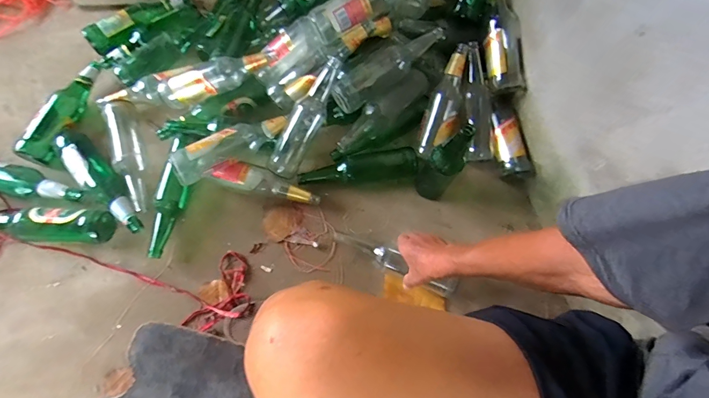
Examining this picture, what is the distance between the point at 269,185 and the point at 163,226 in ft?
0.736

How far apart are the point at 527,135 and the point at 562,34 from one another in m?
0.231

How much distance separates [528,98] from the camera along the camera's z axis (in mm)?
816

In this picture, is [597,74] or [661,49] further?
[597,74]

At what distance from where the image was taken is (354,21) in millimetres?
717

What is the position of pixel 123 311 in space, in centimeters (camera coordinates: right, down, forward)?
(-46.1, 22.4, 72.1)

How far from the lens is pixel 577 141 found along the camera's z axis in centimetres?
68.9

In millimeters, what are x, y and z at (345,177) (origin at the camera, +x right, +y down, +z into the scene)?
(-20, -48, 798)

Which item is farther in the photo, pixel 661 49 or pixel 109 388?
pixel 109 388

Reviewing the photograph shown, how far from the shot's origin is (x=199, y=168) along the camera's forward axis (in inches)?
30.75

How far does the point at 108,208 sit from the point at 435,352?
750mm

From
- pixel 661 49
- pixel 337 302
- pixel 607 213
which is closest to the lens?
pixel 337 302

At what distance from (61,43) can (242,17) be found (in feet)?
1.620

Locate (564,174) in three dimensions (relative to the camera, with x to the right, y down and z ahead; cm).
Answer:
(42.3, -5.1, 74.9)

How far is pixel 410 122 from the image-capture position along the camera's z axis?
2.878 feet

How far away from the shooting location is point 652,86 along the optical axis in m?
0.540

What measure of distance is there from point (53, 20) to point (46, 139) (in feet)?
1.317

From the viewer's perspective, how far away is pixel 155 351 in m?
0.491

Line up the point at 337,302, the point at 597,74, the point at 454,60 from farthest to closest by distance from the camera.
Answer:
1. the point at 454,60
2. the point at 597,74
3. the point at 337,302

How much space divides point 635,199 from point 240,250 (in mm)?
678

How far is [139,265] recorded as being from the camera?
742 mm

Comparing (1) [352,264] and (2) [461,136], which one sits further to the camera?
(1) [352,264]

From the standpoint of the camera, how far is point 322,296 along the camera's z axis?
0.866 ft
